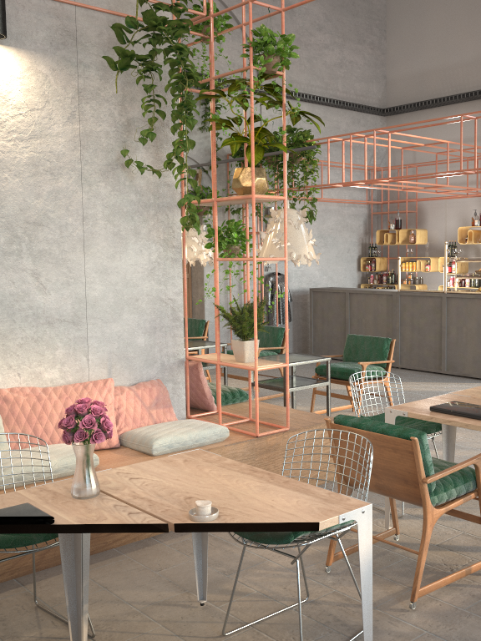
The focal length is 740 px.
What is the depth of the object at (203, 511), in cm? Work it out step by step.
Edges: (188, 512), (218, 512)
True span ≈ 11.4 cm
Apparent span = 218 - 188 = 30 px
Distance from the camera = focal length * true span / apparent span = 740 * 11.4 / 30 = 281.2 cm
